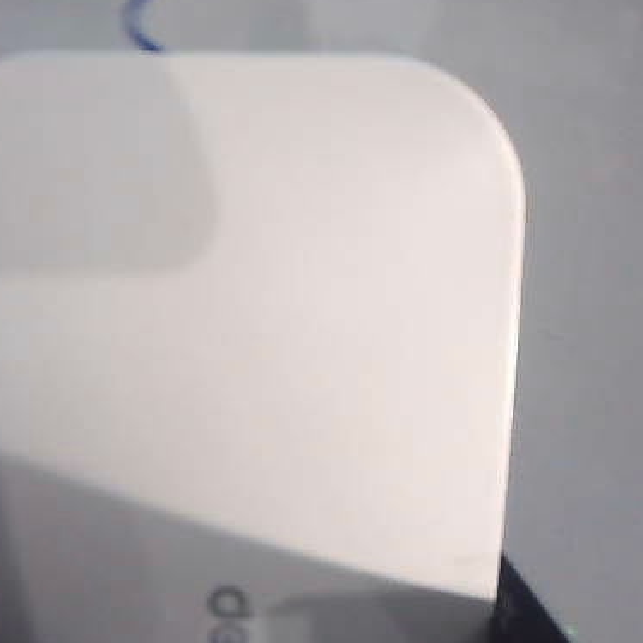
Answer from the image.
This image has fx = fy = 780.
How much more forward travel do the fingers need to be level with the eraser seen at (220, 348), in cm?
0.7 centimeters
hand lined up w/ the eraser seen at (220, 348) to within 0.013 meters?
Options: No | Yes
No
